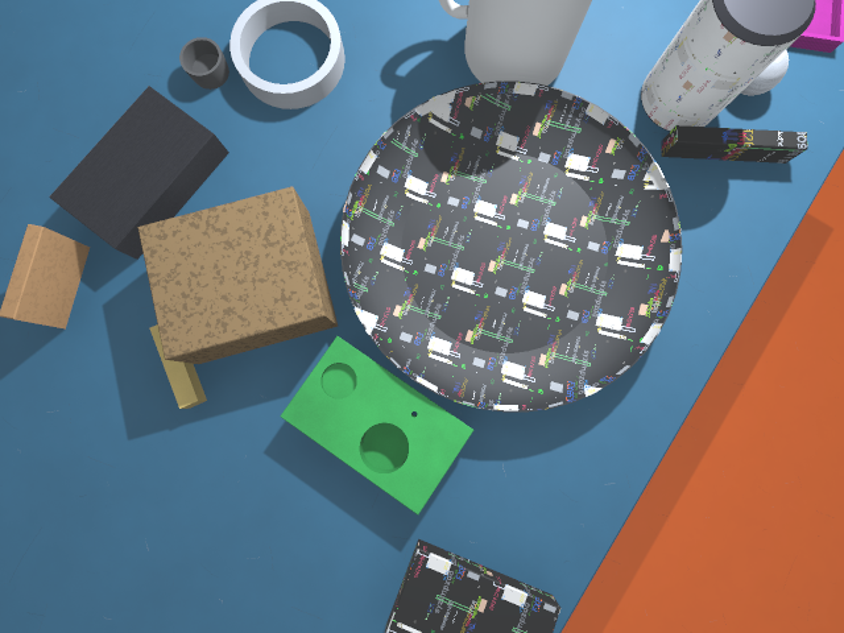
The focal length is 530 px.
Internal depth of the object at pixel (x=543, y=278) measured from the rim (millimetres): 32 mm
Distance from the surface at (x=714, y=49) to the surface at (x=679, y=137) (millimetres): 77 mm
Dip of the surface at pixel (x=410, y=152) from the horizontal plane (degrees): 30°
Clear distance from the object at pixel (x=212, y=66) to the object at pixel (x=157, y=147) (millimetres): 30 mm
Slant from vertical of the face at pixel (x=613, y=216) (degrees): 68°
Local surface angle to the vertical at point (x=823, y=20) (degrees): 89°
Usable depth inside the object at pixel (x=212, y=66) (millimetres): 17 mm
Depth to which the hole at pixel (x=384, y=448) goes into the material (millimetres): 21 mm
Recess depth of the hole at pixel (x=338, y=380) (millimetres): 5 mm
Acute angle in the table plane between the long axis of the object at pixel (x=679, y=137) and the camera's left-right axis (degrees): 3°
